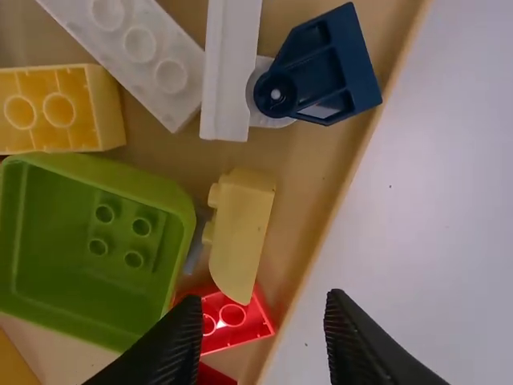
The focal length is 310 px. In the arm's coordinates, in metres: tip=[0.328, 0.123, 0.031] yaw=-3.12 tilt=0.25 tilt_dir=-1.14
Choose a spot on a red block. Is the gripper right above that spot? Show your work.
Red block: at (233, 318)
Spot straight below the gripper: (276, 240)
Error right in the picture: about -0.021 m
Error up in the picture: about -0.039 m
Picture right, in the arm's axes = (cos(yaw), sin(yaw)) = (cos(-3.12), sin(-3.12)) = (-1.000, -0.022)
Picture up, in the arm's axes = (-sin(yaw), cos(yaw)) = (0.022, -1.000)
Move = error right * picture right + error up * picture up = -0.021 * (-1.000, -0.022) + (-0.039) * (0.022, -1.000) = (0.020, 0.039) m
Target = tip + move = (0.328, 0.123) + (0.020, 0.039) = (0.348, 0.162) m
Distance to move = sqrt(0.020^2 + 0.039^2) = 0.044 m
Lined up (within 0.02 m)? 0.044 >= 0.02, so no
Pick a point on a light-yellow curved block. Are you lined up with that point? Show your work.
Light-yellow curved block: at (241, 228)
Spot straight below the gripper: (276, 240)
Error right in the picture: about -0.012 m
Error up in the picture: about 0.016 m
Picture right, in the arm's axes = (cos(yaw), sin(yaw)) = (cos(-3.12), sin(-3.12)) = (-1.000, -0.022)
Picture up, in the arm's axes = (-sin(yaw), cos(yaw)) = (0.022, -1.000)
Move = error right * picture right + error up * picture up = -0.012 * (-1.000, -0.022) + 0.016 * (0.022, -1.000) = (0.012, -0.016) m
Target = tip + move = (0.328, 0.123) + (0.012, -0.016) = (0.340, 0.107) m
Distance to move = sqrt(0.012^2 + (-0.016)^2) = 0.02000 m
Lined up (within 0.02 m)? 0.02000 >= 0.02, so no
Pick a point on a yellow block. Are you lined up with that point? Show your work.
Yellow block: at (60, 108)
Spot straight below the gripper: (276, 240)
Error right in the picture: about -0.083 m
Error up in the picture: about 0.061 m
Picture right, in the arm's axes = (cos(yaw), sin(yaw)) = (cos(-3.12), sin(-3.12)) = (-1.000, -0.022)
Picture up, in the arm's axes = (-sin(yaw), cos(yaw)) = (0.022, -1.000)
Move = error right * picture right + error up * picture up = -0.083 * (-1.000, -0.022) + 0.061 * (0.022, -1.000) = (0.084, -0.059) m
Target = tip + move = (0.328, 0.123) + (0.084, -0.059) = (0.412, 0.064) m
Distance to move = sqrt(0.084^2 + (-0.059)^2) = 0.103 m
Lined up (within 0.02 m)? 0.103 >= 0.02, so no
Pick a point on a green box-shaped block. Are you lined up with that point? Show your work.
Green box-shaped block: at (91, 241)
Spot straight below the gripper: (276, 240)
Error right in the picture: about -0.079 m
Error up in the picture: about 0.006 m
Picture right, in the arm's axes = (cos(yaw), sin(yaw)) = (cos(-3.12), sin(-3.12)) = (-1.000, -0.022)
Picture up, in the arm's axes = (-sin(yaw), cos(yaw)) = (0.022, -1.000)
Move = error right * picture right + error up * picture up = -0.079 * (-1.000, -0.022) + 0.006 * (0.022, -1.000) = (0.079, -0.004) m
Target = tip + move = (0.328, 0.123) + (0.079, -0.004) = (0.407, 0.119) m
Distance to move = sqrt(0.079^2 + (-0.004)^2) = 0.079 m
Lined up (within 0.02 m)? 0.079 >= 0.02, so no
